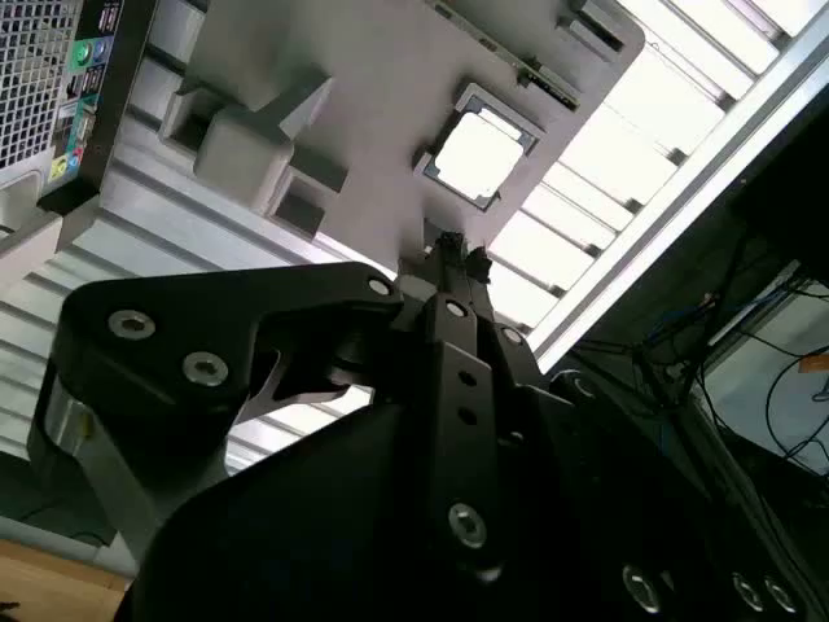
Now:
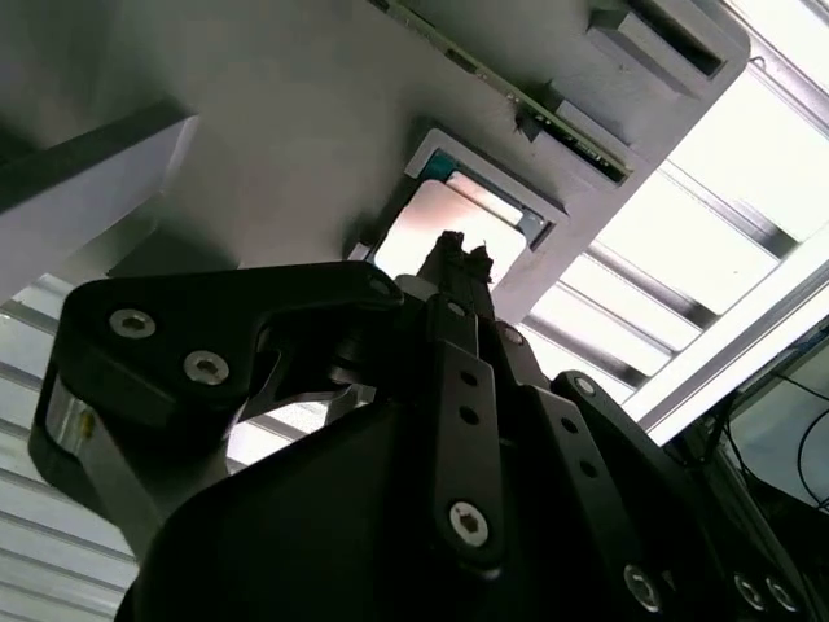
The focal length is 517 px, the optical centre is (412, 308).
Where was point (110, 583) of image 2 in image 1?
hidden
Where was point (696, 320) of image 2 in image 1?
[630, 210]
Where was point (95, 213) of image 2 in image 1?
[300, 122]
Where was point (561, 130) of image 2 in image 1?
[542, 81]
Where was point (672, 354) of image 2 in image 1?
[617, 233]
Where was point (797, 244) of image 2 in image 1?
[687, 156]
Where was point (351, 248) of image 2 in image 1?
[418, 158]
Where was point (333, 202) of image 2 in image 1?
[409, 129]
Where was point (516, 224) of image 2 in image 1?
[517, 139]
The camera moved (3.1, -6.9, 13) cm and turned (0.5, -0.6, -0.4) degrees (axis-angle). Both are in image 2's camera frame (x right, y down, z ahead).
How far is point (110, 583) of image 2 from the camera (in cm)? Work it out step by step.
Same point in image 1: hidden, so can't triangulate
Depth: about 33.9 cm
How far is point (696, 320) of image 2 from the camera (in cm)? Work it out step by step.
Same point in image 1: (630, 210)
Lens distortion: small
Without the rotation = (630, 210) rotated by (-0.5, 0.6, 0.4) degrees = (637, 216)
Shift in y = 216 - 320 = -104 px
Pixels from centre = 216 - 308 = -92 px
Depth = (focal length * move down - pixels from centre * move ahead) / shift = (517 * (-6.9) - (-92) * 13) / (-104) = (-3567.3 - (-1196)) / (-104) = -2371.3 / (-104) = 22.8 cm
